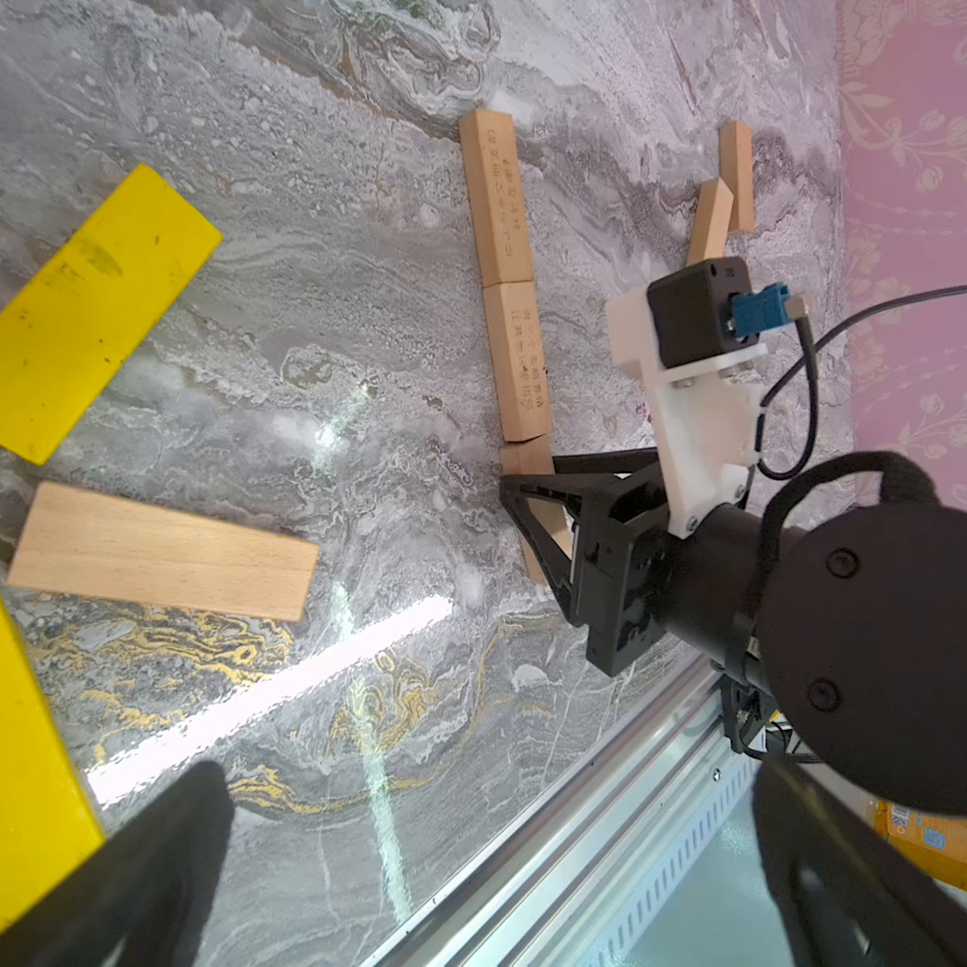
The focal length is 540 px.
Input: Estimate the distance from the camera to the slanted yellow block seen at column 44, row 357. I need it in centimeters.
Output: 15.7
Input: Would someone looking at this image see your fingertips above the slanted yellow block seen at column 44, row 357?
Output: no
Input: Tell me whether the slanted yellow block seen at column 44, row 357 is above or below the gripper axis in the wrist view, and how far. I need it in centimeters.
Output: 4.6 up
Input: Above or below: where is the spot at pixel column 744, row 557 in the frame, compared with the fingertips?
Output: above
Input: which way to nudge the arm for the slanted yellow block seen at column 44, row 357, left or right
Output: left
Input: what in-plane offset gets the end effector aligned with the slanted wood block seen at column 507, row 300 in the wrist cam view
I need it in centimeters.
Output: 0.8 to the right and 3.9 up
